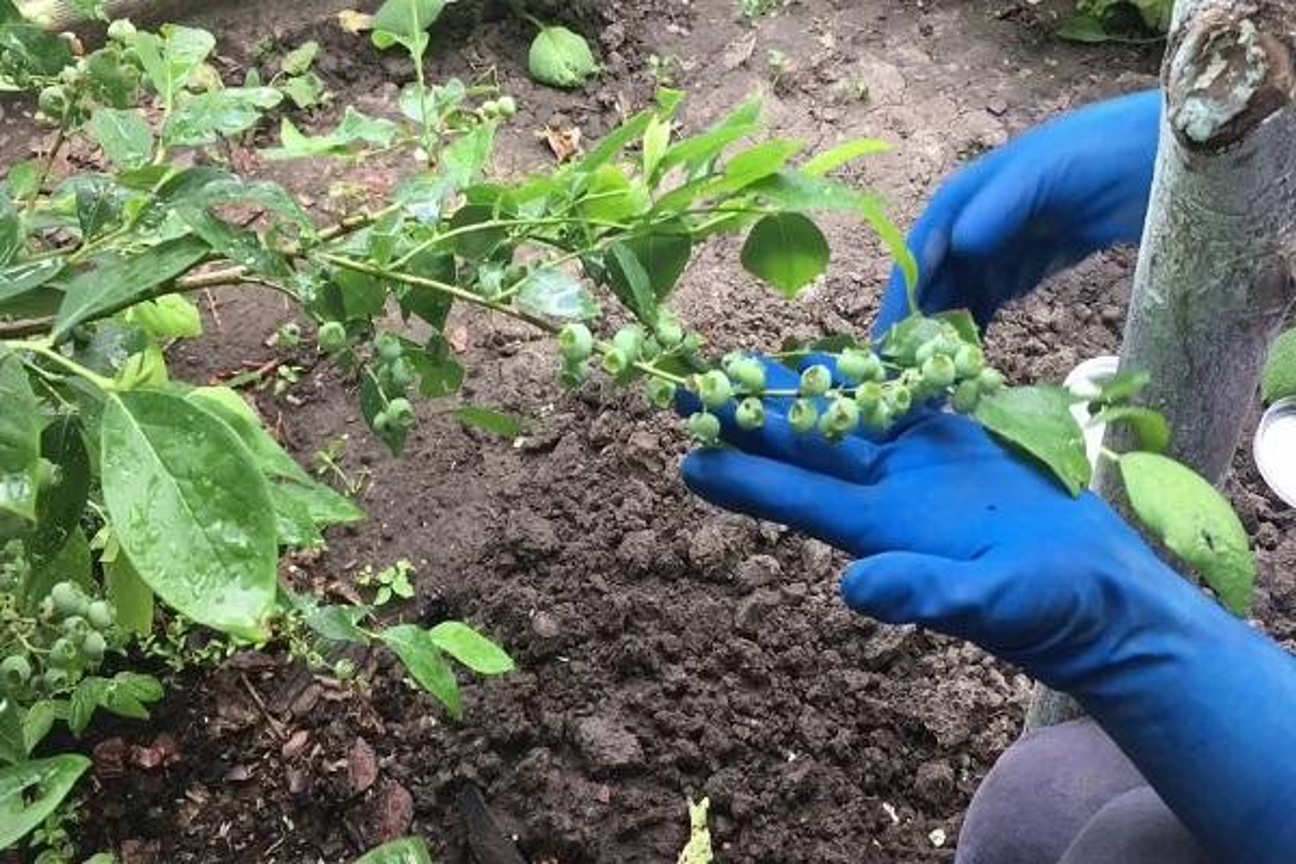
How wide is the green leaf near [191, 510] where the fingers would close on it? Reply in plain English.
To fit around the green leaf near [191, 510], the fingers should spread 44 mm.
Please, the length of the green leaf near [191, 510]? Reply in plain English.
The length of the green leaf near [191, 510] is about 77 mm.
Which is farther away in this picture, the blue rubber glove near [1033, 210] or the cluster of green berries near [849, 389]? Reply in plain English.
For the blue rubber glove near [1033, 210] versus the cluster of green berries near [849, 389], the deeper object is the blue rubber glove.
